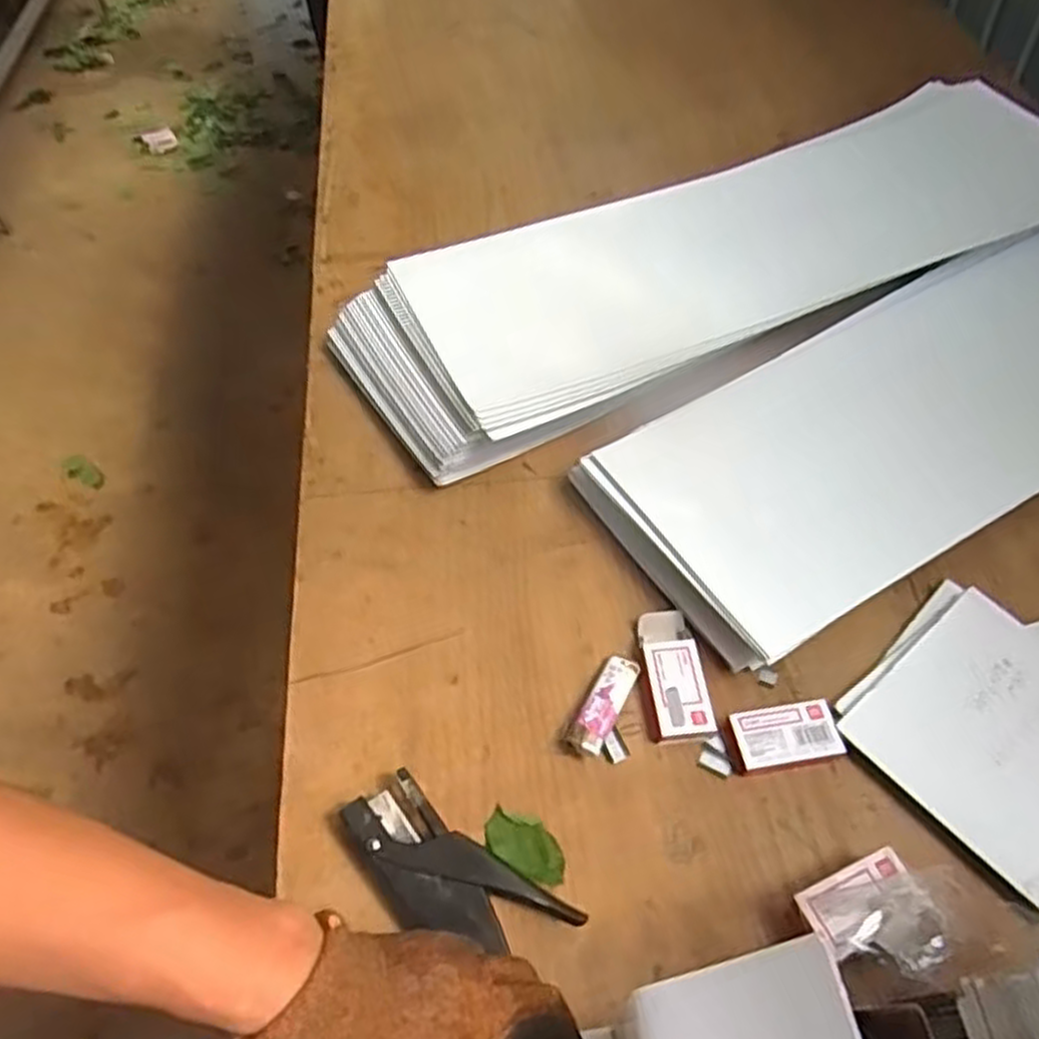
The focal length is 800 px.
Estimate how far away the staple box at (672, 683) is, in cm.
55.6
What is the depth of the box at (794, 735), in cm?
52.8
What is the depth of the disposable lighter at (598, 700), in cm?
54.2
